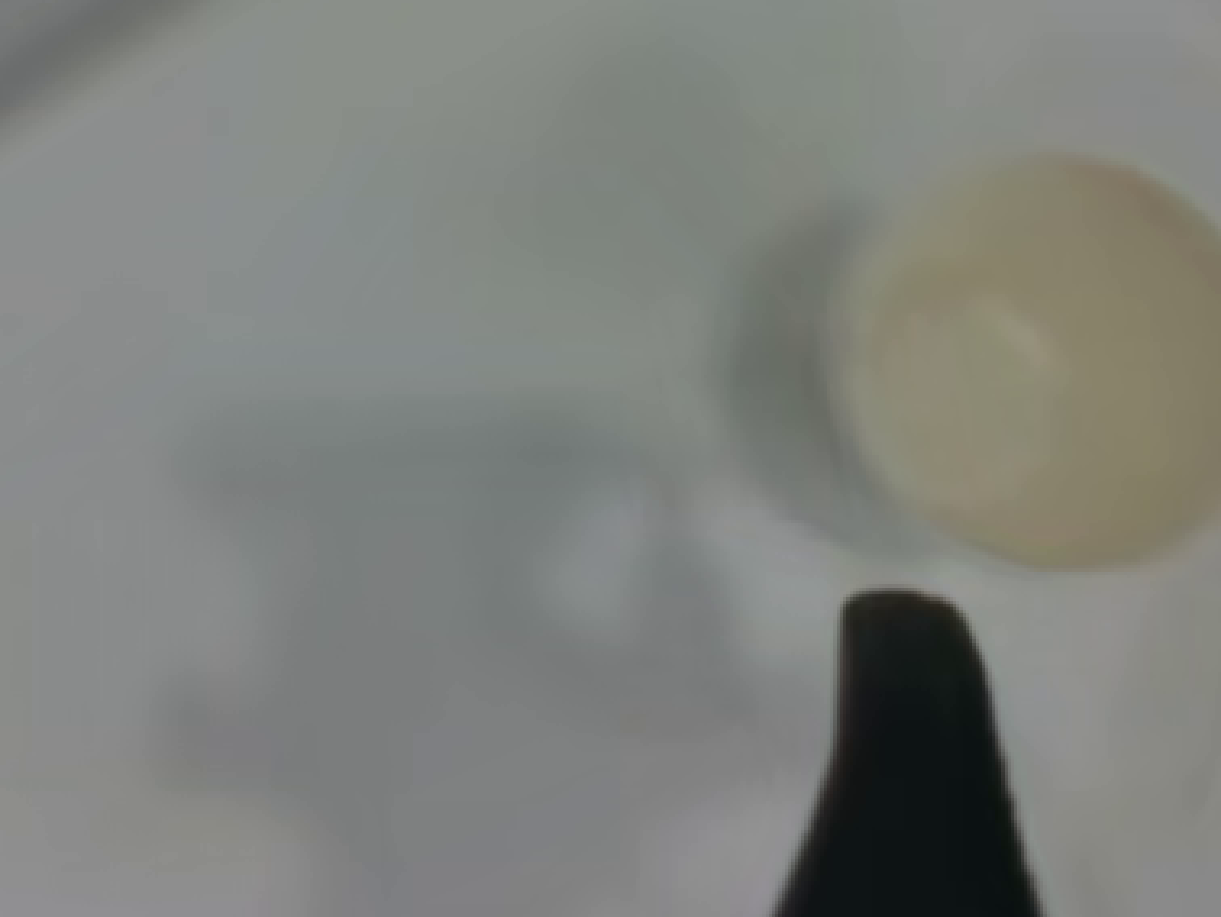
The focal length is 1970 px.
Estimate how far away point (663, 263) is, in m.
0.534
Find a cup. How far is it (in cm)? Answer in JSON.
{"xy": [1054, 360], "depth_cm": 53.1}
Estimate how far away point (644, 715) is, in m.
0.518
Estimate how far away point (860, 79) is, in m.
0.543
